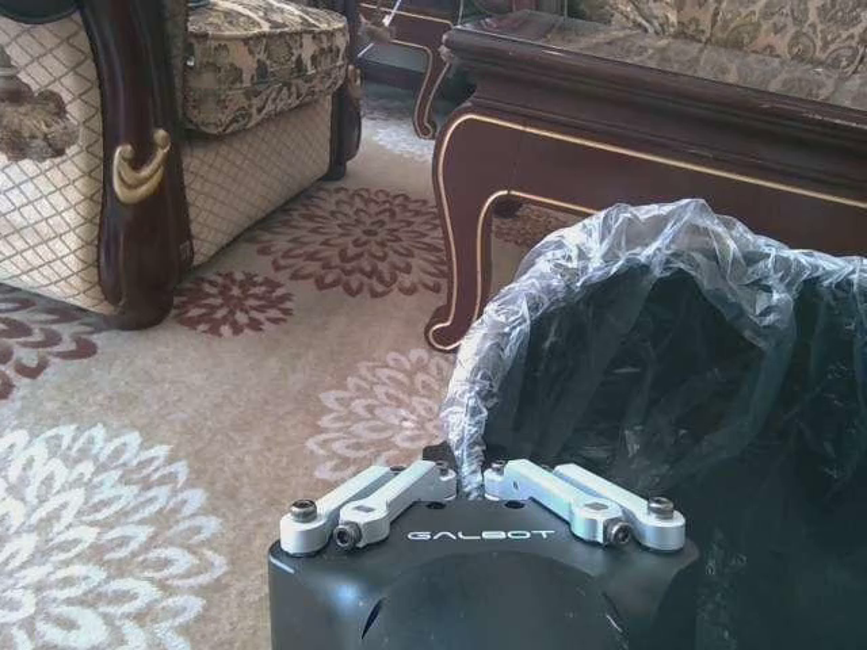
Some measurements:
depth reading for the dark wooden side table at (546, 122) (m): 0.726
